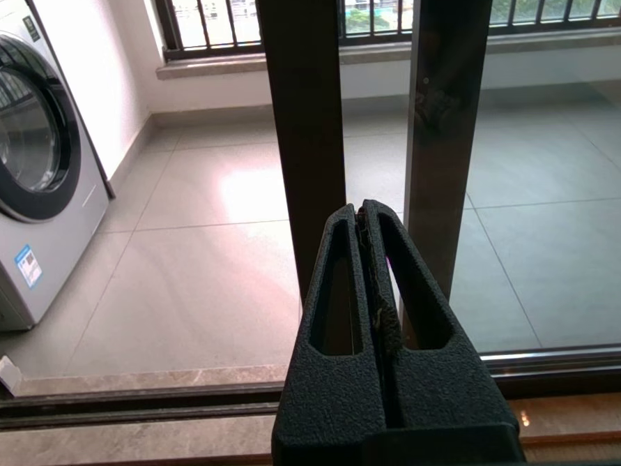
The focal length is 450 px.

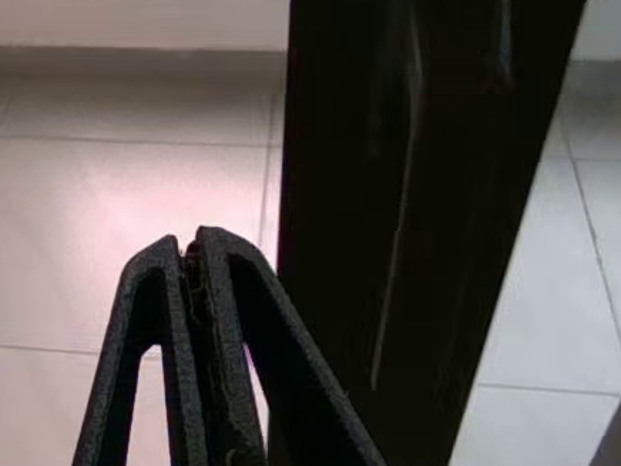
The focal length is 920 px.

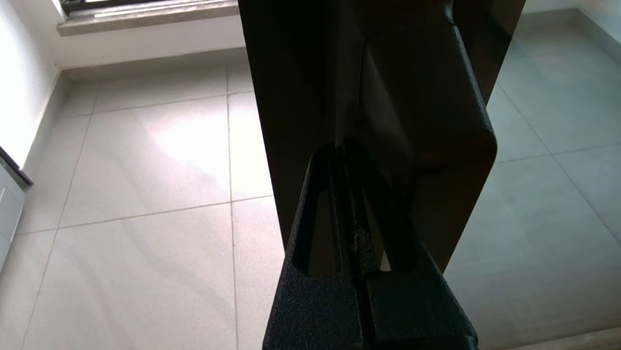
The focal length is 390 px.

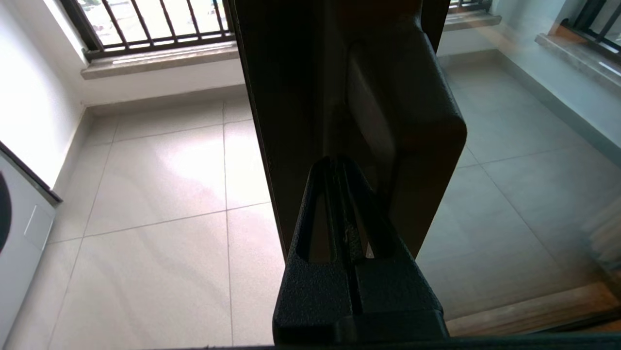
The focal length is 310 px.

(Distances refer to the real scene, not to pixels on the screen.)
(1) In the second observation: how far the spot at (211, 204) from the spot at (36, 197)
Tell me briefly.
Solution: They're about 1.3 ft apart.
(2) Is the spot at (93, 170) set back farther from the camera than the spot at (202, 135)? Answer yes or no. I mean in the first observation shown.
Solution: No.
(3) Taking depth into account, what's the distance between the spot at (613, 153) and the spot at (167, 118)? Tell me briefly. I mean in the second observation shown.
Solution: About 3.2 ft.
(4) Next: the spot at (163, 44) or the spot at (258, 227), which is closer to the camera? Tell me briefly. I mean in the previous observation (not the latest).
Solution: I'd say the spot at (258, 227).
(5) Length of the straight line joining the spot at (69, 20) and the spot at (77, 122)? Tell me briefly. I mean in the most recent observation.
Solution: They're about 1.9 ft apart.
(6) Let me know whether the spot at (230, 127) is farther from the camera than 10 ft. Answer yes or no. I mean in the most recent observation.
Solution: No.
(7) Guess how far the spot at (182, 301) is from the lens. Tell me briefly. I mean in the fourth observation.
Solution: About 3.9 ft.
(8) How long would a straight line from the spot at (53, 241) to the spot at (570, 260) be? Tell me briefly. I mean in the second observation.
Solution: Around 3.3 ft, point to point.
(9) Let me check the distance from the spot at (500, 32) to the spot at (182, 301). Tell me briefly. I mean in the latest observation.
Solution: Around 8.2 ft.
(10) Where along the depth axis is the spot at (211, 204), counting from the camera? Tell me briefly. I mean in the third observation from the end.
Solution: Around 6.5 ft.
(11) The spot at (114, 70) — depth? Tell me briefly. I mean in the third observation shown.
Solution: Looks like 6.8 ft.
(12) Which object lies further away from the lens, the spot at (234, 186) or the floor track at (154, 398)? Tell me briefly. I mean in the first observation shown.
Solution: The spot at (234, 186), it's more distant.
